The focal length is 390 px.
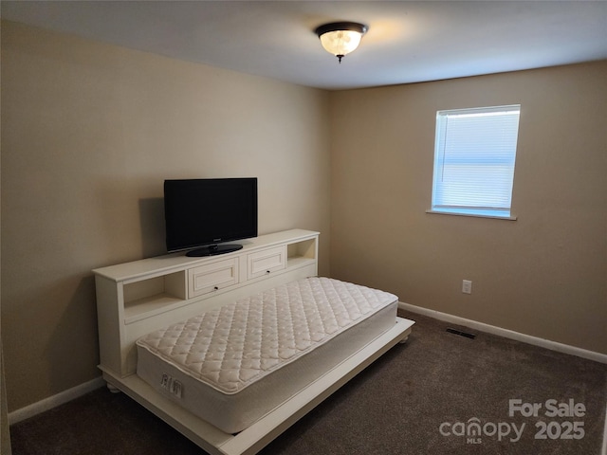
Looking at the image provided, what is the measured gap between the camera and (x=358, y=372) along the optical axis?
267 centimetres

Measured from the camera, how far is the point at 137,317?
2.49 meters

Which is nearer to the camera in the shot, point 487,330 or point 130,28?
point 130,28

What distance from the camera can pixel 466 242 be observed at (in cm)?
363

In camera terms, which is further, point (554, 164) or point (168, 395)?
point (554, 164)

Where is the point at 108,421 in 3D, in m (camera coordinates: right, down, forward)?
(-1.17, 1.17, 2.33)

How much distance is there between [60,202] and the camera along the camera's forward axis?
94.5 inches

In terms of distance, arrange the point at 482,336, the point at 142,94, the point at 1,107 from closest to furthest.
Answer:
the point at 1,107 → the point at 142,94 → the point at 482,336

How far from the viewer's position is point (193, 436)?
197 cm

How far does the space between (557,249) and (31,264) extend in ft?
12.5

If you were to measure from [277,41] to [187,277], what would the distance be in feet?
5.55

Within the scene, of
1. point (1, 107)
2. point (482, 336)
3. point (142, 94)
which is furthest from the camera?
point (482, 336)

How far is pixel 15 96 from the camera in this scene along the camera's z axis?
7.16ft

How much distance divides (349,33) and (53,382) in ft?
9.17

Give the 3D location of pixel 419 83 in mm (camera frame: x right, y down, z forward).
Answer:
(1112, -1375, 3701)

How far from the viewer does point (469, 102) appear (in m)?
3.45

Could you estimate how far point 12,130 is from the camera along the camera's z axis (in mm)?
2189

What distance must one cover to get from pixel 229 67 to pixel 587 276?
3.32 meters

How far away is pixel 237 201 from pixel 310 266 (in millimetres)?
1079

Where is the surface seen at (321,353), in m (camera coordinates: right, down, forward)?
(0.11, 0.79, 2.42)

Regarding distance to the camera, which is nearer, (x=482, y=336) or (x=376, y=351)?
(x=376, y=351)

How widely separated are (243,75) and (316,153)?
1.24 meters

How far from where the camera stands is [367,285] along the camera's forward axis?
4.36 meters
